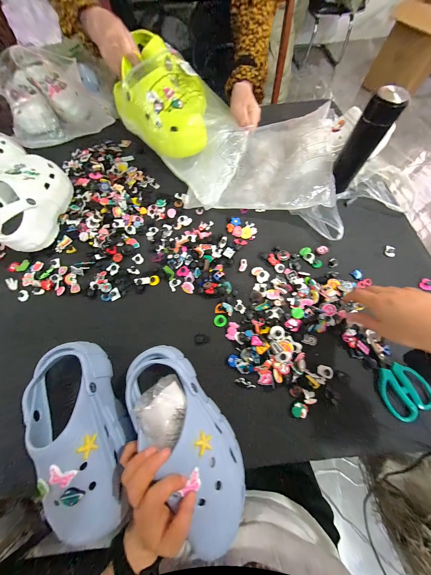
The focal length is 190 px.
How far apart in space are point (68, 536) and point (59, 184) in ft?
2.134

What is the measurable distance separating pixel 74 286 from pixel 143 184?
1.096 ft

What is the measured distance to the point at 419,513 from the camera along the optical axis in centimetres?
40.2

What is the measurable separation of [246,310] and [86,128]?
33.27 inches

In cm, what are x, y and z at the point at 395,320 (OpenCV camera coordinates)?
(24.7, 4.5, 25.4)

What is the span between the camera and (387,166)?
1.608 feet

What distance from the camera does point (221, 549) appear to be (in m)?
0.217

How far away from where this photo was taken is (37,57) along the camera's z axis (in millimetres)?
615

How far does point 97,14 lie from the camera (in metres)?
0.384

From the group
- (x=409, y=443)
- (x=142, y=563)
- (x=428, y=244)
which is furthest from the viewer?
(x=428, y=244)

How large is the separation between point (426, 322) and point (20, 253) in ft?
2.515

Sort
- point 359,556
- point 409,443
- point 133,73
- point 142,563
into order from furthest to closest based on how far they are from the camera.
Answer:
point 359,556
point 133,73
point 409,443
point 142,563

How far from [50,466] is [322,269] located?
1.806ft

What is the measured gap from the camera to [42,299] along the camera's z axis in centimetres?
42.3

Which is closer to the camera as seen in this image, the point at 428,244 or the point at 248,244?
the point at 248,244

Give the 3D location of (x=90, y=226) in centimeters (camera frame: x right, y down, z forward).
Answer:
(-32.0, -15.6, 47.6)

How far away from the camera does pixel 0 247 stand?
0.462 meters

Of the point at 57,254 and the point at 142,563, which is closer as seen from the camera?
the point at 142,563

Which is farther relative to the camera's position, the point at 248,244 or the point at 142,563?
the point at 248,244

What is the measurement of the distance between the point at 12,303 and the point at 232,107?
68.9 cm

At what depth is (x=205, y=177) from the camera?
452 mm

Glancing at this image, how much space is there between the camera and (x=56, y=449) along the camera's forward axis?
0.736 ft

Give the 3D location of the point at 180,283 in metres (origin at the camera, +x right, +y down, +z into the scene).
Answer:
(-0.081, -0.009, 0.422)
